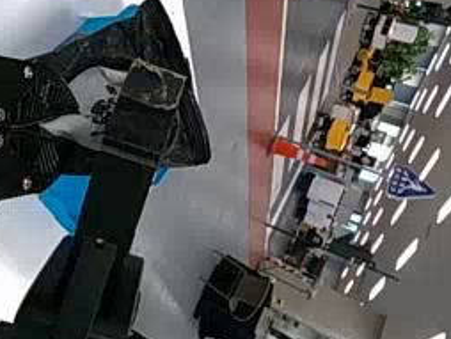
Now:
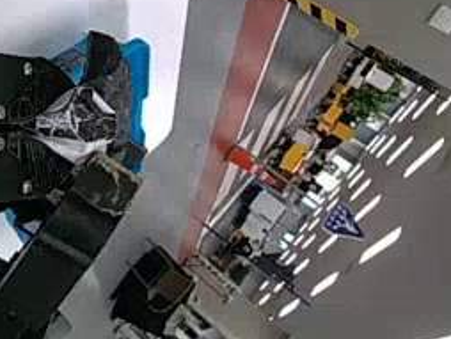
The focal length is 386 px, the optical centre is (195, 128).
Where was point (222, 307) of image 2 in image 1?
[308, 303]
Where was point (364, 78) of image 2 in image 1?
[387, 37]
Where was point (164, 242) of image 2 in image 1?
[231, 250]
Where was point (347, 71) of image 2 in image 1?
[367, 35]
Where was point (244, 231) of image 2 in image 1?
[308, 222]
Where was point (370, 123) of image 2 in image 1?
[406, 80]
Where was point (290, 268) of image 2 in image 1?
[366, 247]
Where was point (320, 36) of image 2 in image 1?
[328, 6]
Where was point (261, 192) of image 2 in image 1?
[315, 178]
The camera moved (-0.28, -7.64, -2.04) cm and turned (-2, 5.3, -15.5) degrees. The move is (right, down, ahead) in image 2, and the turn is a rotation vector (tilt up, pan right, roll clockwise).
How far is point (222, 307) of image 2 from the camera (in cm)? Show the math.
Match in image 1: (308, 303)
Lens distortion: small
Corrected for the turn = (308, 303) rotated by (2, -5.3, 15.5) degrees = (222, 303)
Disparity in y = 303 - 307 = -4 px, too small to triangulate
Estimated depth ≈ 705.0 cm
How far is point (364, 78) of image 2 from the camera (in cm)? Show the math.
Match in image 1: (387, 37)
Lens distortion: small
Corrected for the turn = (387, 37) rotated by (2, -5.3, 15.5) degrees = (364, 75)
Disparity in y = 75 - 78 = -3 px, too small to triangulate
Estimated depth ≈ 957.1 cm
